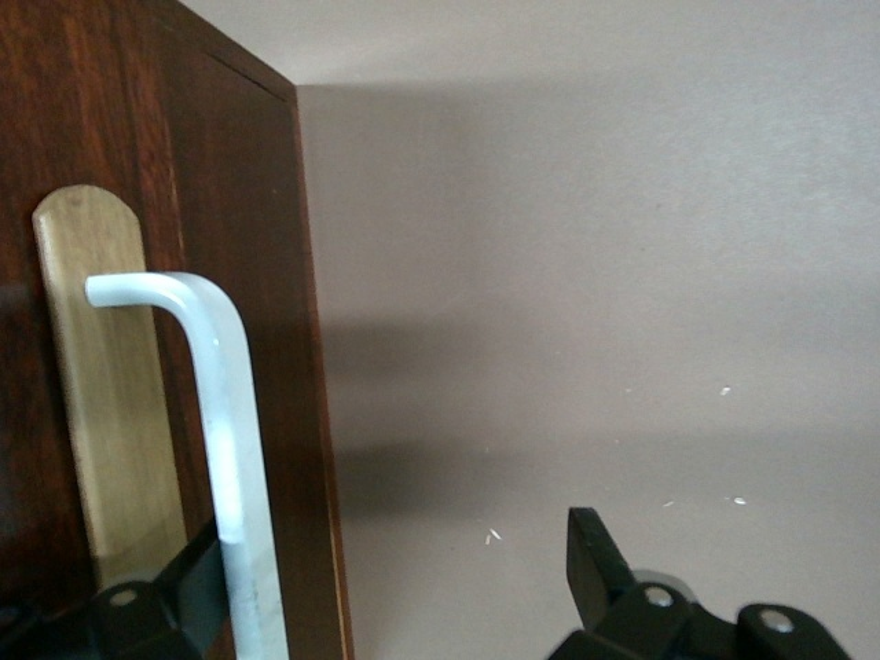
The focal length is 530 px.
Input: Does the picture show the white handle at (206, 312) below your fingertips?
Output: No
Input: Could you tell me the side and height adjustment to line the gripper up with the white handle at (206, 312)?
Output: Left by 0.042 metres; up by 0.071 metres
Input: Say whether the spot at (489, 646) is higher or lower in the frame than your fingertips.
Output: Lower
